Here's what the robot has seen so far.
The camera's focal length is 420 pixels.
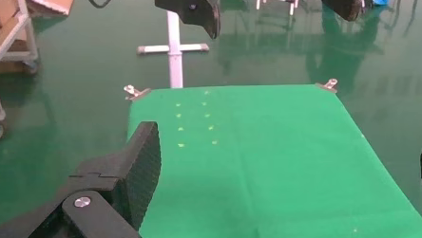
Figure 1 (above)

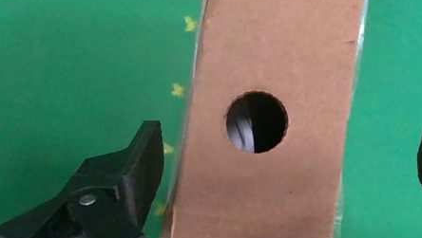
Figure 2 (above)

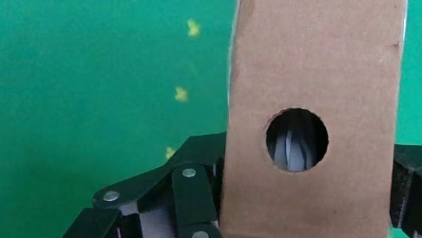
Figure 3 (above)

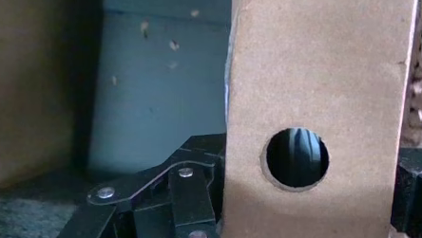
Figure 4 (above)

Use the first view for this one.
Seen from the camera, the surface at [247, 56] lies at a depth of 3.36 m.
